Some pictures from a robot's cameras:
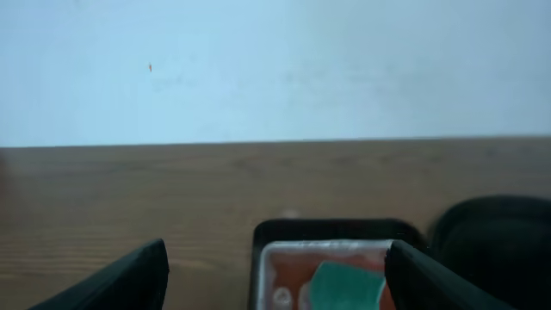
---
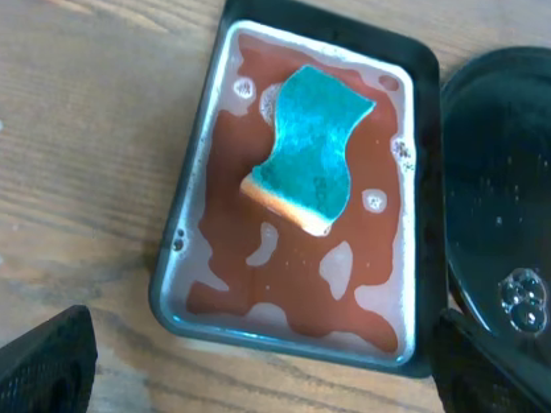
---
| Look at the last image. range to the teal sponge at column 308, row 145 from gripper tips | 22.0 cm |
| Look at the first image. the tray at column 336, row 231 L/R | right |
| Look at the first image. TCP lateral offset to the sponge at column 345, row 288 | 6.2 cm right |
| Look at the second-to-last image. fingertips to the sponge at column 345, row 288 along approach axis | 10.5 cm |
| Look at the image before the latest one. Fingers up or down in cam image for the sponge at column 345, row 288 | down |
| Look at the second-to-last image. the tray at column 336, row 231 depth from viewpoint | 33.4 cm |
